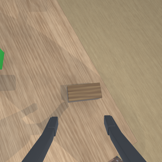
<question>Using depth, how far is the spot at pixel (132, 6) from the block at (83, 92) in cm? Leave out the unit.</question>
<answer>183</answer>
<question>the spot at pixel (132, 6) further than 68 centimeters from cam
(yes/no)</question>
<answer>Yes</answer>
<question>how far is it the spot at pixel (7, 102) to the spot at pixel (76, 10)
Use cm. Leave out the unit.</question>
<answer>152</answer>
